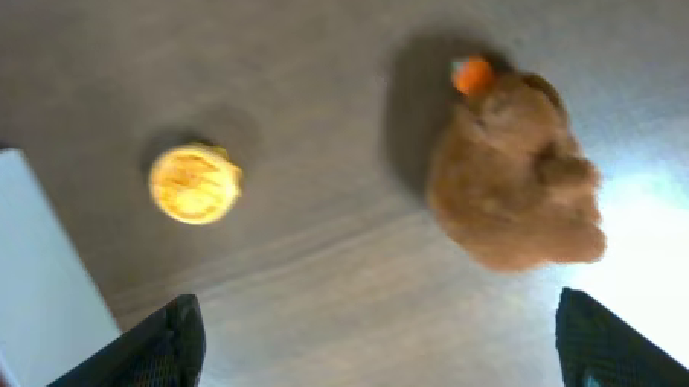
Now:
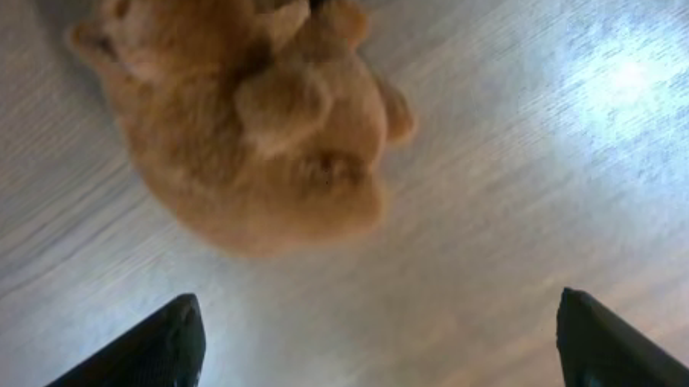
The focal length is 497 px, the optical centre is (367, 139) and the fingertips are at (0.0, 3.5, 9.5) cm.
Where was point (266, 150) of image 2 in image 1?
[557, 199]
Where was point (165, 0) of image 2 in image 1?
[522, 109]
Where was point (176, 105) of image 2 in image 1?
[506, 165]
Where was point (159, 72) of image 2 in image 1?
[506, 145]
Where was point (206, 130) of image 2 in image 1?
[521, 181]
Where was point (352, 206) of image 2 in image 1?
[595, 241]
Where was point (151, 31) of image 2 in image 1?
[510, 123]
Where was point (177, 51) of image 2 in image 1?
[519, 136]
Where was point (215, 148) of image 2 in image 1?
[524, 192]
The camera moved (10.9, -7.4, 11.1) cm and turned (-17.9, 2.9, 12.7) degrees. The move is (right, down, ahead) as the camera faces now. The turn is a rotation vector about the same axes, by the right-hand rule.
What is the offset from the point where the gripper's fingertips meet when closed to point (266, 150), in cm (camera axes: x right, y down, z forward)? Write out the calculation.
Match in image 1: (557, 199)
Lens distortion: small
Corrected for the turn = (557, 199) rotated by (17.9, -2.9, -12.7) degrees = (524, 3)
Shift in x = 524 − 266 = 258 px
Pixels from centre = 524 − 367 = 157 px
Depth = (focal length × move right − pixels from centre × move ahead) / shift = (497 × 10.9 − 157 × 11.1) / 258 = (5417.3 − 1742.7) / 258 = 3674.6 / 258 = 14.2 cm
Right of the camera = (x − centre x) × depth / focal length = (266 − 367) × 14.2 / 497 = -2.9 cm
Down from the camera = (y − centre y) × depth / focal length = (150 − 139) × 14.2 / 497 = 0.3 cm
From the fingertips = (right, down, depth) − fingertips = (-2.9, 0.3, 14.2) − (0.0, 3.5, 9.5) = (-2.9, -3.2, 4.7) cm
Between the fingers? no
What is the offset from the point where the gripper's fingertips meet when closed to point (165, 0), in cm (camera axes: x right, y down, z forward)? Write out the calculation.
Match in image 1: (522, 109)
Lens distortion: small
Corrected for the turn = (522, 109) rotated by (17.9, -2.9, -12.7) degrees = (477, -87)
Shift in x = 477 − 165 = 312 px
Pixels from centre = 477 − 367 = 110 px
Depth = (focal length × move right − pixels from centre × move ahead) / shift = (497 × 10.9 − 110 × 11.1) / 312 = (5417.3 − 1221) / 312 = 4196.3 / 312 = 13.4 cm
Right of the camera = (x − centre x) × depth / focal length = (165 − 367) × 13.4 / 497 = -5.4 cm
Down from the camera = (y − centre y) × depth / focal length = (0 − 139) × 13.4 / 497 = -3.7 cm
From the fingertips = (right, down, depth) − fingertips = (-5.4, -3.7, 13.4) − (0.0, 3.5, 9.5) = (-5.4, -7.2, 3.9) cm
Between the fingers? no
